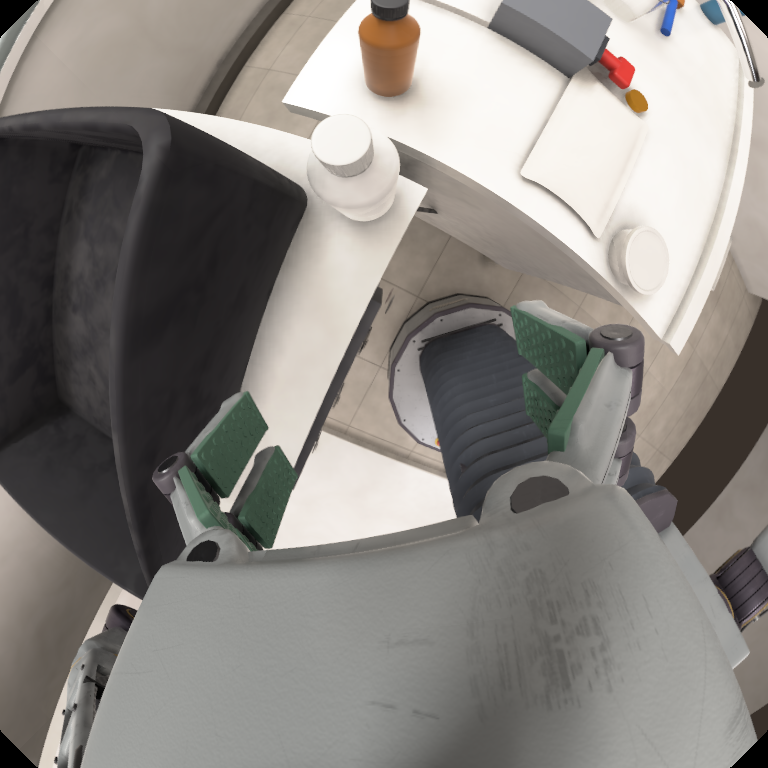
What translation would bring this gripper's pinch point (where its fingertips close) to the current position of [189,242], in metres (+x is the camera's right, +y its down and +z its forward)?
(-0.105, -0.082, 0.002)

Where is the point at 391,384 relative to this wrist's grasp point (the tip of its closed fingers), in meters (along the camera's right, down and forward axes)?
(0.023, -0.006, 0.923)

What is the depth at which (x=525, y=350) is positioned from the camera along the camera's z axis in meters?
0.109

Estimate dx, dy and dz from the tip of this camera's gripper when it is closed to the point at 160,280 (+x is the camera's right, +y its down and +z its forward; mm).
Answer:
(-114, -59, -8)

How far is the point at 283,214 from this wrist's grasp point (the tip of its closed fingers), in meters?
0.219

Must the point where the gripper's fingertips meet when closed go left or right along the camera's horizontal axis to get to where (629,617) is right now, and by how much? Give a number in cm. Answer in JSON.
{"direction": "right", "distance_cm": 2.0}

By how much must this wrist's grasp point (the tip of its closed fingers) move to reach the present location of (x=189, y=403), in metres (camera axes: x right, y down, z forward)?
(-0.166, 0.009, 0.098)

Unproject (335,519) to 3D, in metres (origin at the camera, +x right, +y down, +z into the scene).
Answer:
(-0.277, 0.775, 1.655)

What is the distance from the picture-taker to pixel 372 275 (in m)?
0.336

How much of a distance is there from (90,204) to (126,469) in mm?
432

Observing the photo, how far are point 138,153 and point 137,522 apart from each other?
43.6 centimetres

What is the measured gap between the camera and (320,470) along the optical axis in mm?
1490

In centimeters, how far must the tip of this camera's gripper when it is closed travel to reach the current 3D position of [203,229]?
13.8

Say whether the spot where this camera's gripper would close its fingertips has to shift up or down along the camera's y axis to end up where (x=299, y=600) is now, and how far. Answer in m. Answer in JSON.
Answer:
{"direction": "down", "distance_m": 0.019}

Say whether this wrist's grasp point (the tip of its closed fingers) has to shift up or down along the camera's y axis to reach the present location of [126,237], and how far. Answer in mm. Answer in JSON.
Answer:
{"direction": "up", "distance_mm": 69}

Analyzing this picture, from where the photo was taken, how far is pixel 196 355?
207 mm

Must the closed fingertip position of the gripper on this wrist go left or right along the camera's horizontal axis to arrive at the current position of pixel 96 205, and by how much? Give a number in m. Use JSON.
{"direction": "left", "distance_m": 0.421}

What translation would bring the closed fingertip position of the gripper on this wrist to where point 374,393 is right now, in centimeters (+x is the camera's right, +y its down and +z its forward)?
(-4.4, 3.4, 122.8)

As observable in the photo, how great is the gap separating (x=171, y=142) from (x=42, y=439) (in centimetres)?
62.4

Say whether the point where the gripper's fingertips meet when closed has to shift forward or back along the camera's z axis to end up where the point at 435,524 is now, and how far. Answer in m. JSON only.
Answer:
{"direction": "back", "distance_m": 0.086}
